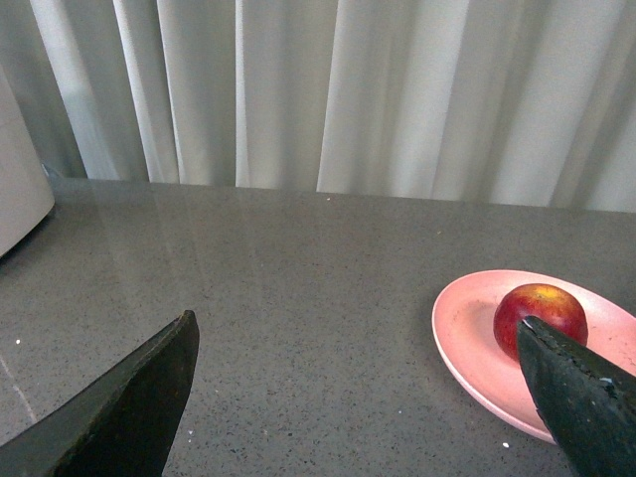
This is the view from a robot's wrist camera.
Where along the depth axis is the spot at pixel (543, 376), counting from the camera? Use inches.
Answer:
3.5 in.
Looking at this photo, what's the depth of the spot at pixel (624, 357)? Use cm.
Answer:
39.7 cm.
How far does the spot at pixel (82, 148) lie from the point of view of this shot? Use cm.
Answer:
75.1 cm.
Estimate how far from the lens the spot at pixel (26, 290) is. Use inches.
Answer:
19.5 in.
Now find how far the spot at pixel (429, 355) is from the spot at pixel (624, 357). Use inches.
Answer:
7.7 in.
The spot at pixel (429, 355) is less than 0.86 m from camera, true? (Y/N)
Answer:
Y.
